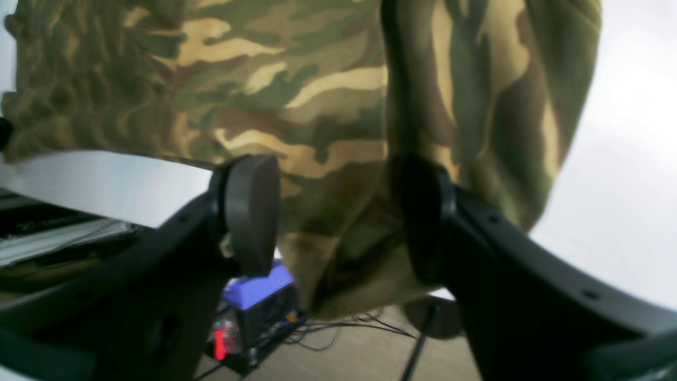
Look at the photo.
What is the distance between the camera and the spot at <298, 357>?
Roughly 120.2 cm
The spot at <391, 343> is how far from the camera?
Roughly 101.1 cm
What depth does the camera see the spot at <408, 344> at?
Roughly 98.4 cm
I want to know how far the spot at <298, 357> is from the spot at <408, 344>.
Roughly 49.1 cm
